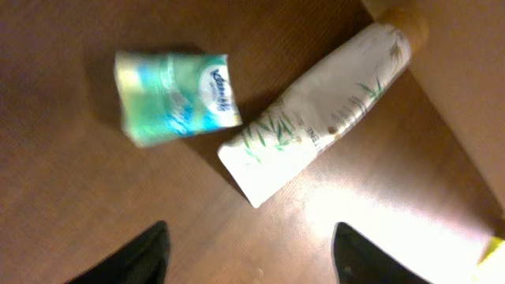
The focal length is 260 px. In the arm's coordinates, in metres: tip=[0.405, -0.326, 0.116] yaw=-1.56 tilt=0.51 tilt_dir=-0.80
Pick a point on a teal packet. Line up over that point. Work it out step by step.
Teal packet: at (174, 87)
Where the gripper would land: (193, 171)
Offset right in the image ≈ -0.017 m
Offset up in the image ≈ 0.063 m
Image right, in the arm's axes = (cos(yaw), sin(yaw)) = (cos(-1.56), sin(-1.56)) = (0.011, -1.000)
Image up, in the arm's axes = (-sin(yaw), cos(yaw)) = (1.000, 0.011)
Move = offset right × image right + offset up × image up = -0.017 × (0.011, -1.000) + 0.063 × (1.000, 0.011) = (0.063, 0.018) m
Target = tip + move = (0.405, -0.326) + (0.063, 0.018) = (0.468, -0.308) m
Length of the move = √(0.063² + 0.018²) = 0.066 m
Lined up before moving (within 0.02 m)? 0.066 ≥ 0.02, so no
